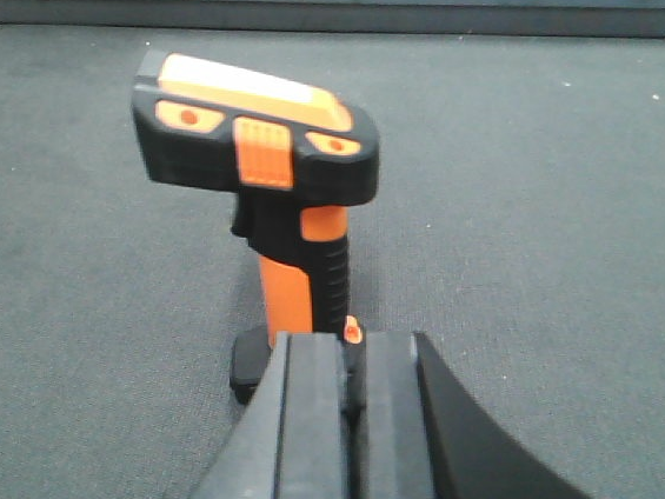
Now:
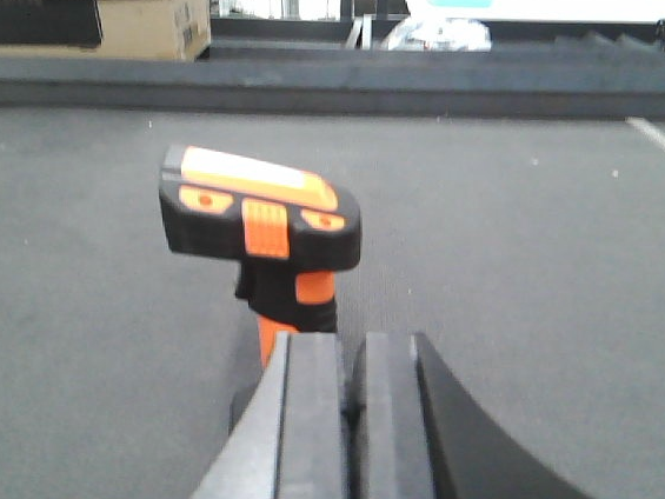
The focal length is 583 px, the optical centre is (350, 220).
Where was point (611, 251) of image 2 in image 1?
[651, 182]
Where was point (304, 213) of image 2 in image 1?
[310, 135]
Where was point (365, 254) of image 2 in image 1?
[381, 185]
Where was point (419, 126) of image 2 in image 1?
[439, 45]
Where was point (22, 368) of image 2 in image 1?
[8, 305]
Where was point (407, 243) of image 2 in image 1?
[426, 172]
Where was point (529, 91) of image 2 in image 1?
[561, 5]
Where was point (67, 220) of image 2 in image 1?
[58, 146]
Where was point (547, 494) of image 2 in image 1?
on the gripper
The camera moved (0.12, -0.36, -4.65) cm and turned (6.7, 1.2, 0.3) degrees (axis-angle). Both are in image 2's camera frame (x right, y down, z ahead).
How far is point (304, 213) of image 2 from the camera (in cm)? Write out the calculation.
Same point in image 1: (310, 135)
Lens distortion: small
With the camera's turn undone = (310, 135) rotated by (-6.7, -1.2, -0.3) degrees = (298, 204)
Shift in y = 204 − 213 = -9 px, too small to triangulate
Estimated depth ≈ 28.3 cm
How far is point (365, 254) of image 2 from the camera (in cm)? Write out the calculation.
Same point in image 1: (381, 185)
Lens distortion: small
With the camera's turn undone = (381, 185) rotated by (-6.7, -1.2, -0.3) degrees = (369, 253)
Shift in x = 369 − 365 = 4 px, too small to triangulate
Estimated depth ≈ 55.9 cm
